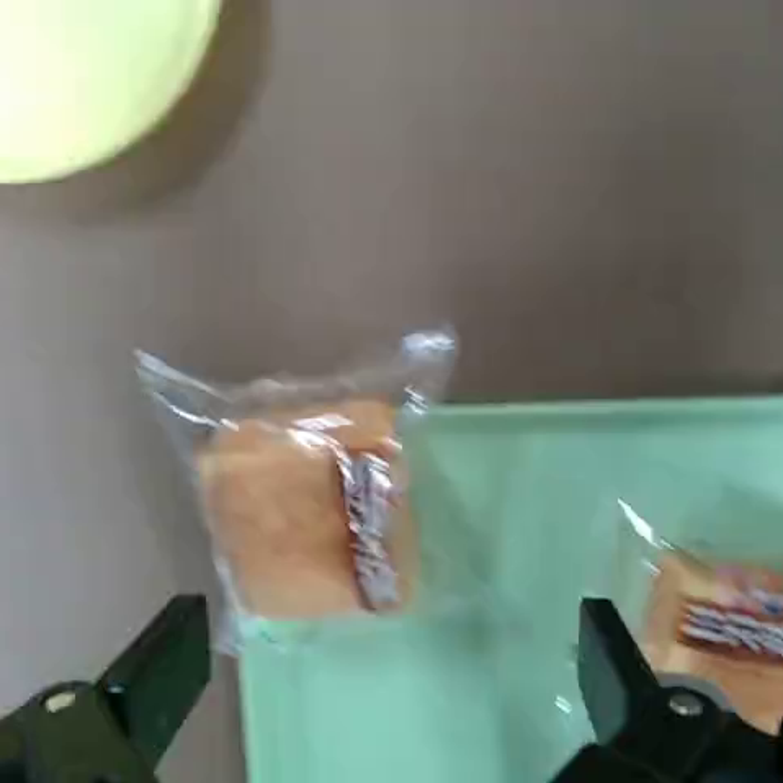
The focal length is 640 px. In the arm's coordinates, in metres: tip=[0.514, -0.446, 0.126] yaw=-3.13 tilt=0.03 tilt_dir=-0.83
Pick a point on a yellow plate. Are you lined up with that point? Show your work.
Yellow plate: pixel (26, 90)
Where the gripper would land: (423, 488)
Offset right in the picture ≈ -0.170 m
Offset up in the picture ≈ 0.172 m
Picture right, in the arm's axes = (cos(yaw), sin(yaw)) = (cos(-3.13), sin(-3.13)) = (-1.000, -0.012)
Picture up, in the arm's axes = (-sin(yaw), cos(yaw)) = (0.012, -1.000)
Move = offset right × picture right + offset up × picture up = -0.170 × (-1.000, -0.012) + 0.172 × (0.012, -1.000) = (0.172, -0.170) m
Target = tip + move = (0.514, -0.446) + (0.172, -0.170) = (0.686, -0.616) m
Distance to move = √(0.172² + (-0.170)²) = 0.242 m
Lined up (within 0.02 m)? 0.242 ≥ 0.02, so no
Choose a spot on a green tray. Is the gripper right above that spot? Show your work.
Green tray: pixel (451, 693)
Where the gripper would land: (423, 488)
Offset right in the picture ≈ 0.013 m
Offset up in the picture ≈ -0.096 m
Picture right, in the arm's axes = (cos(yaw), sin(yaw)) = (cos(-3.13), sin(-3.13)) = (-1.000, -0.012)
Picture up, in the arm's axes = (-sin(yaw), cos(yaw)) = (0.012, -1.000)
Move = offset right × picture right + offset up × picture up = 0.013 × (-1.000, -0.012) + (-0.096) × (0.012, -1.000) = (-0.014, 0.096) m
Target = tip + move = (0.514, -0.446) + (-0.014, 0.096) = (0.500, -0.350) m
Distance to move = √((-0.014)² + 0.096²) = 0.097 m
Lined up (within 0.02 m)? 0.097 ≥ 0.02, so no
